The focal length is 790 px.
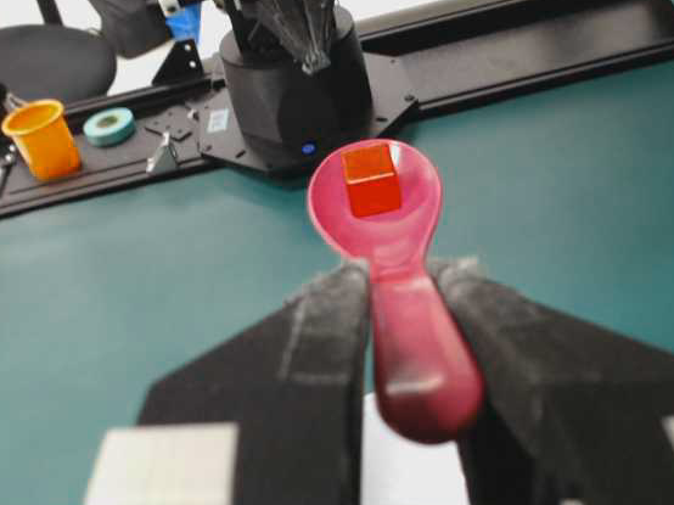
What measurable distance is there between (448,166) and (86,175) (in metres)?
0.334

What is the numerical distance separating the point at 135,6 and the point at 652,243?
2.572 metres

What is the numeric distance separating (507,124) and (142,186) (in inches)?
12.68

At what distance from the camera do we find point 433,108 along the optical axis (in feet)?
2.280

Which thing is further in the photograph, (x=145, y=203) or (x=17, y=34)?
(x=17, y=34)

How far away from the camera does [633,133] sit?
0.624 meters

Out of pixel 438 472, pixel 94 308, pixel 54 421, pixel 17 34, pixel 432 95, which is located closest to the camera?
pixel 438 472

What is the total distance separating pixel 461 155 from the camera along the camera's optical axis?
646mm

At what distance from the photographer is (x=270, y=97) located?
649 millimetres

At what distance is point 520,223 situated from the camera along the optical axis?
567 millimetres

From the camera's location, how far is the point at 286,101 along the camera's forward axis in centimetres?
64.8

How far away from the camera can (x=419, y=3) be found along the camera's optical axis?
90.1cm

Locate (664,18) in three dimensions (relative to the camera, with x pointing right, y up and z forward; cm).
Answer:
(31.5, 22.4, 75.9)

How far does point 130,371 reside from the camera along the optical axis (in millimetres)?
524

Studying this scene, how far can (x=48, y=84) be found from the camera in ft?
4.942

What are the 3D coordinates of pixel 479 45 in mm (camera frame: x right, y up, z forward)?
(143, 207, 791)

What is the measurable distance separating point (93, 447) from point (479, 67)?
0.494 metres

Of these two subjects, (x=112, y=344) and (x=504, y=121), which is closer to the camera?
(x=112, y=344)

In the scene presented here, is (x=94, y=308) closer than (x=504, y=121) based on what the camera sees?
Yes

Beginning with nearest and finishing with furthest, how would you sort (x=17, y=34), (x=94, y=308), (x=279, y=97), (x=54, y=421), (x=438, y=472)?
(x=438, y=472)
(x=54, y=421)
(x=94, y=308)
(x=279, y=97)
(x=17, y=34)

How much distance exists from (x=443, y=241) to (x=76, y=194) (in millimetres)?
339

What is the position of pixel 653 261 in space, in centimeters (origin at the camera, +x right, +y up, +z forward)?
(20.5, -0.6, 51.2)

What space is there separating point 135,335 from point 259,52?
25.7 cm
